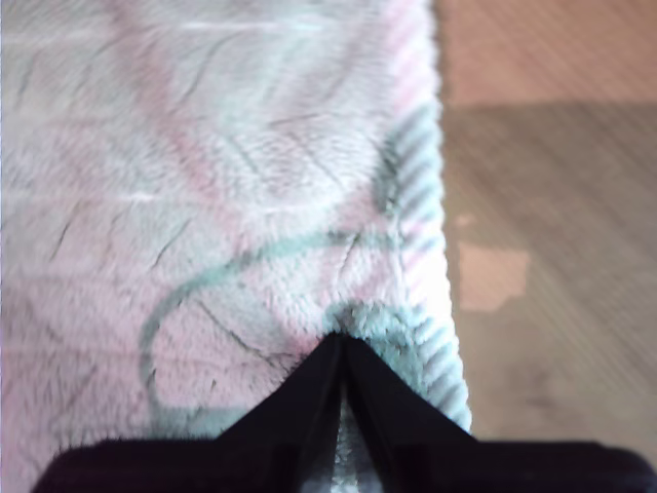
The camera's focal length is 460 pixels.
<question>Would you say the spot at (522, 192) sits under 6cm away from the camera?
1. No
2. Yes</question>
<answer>1</answer>
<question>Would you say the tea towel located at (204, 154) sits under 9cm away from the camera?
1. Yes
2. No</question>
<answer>2</answer>
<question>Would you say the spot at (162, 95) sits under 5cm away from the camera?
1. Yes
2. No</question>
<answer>2</answer>
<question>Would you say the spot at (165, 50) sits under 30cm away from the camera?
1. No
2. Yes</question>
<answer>2</answer>
